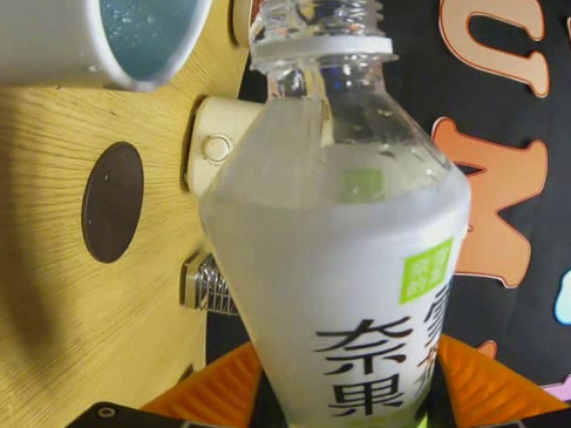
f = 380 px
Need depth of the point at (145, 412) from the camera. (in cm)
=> 8.3 centimetres.
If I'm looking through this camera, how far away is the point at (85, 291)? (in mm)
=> 242 millimetres.
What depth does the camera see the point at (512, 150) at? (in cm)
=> 69.5 centimetres.
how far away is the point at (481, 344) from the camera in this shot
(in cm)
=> 76.2 centimetres.
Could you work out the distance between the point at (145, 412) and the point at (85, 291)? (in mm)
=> 190 millimetres.
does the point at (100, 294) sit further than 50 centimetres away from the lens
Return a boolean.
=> False
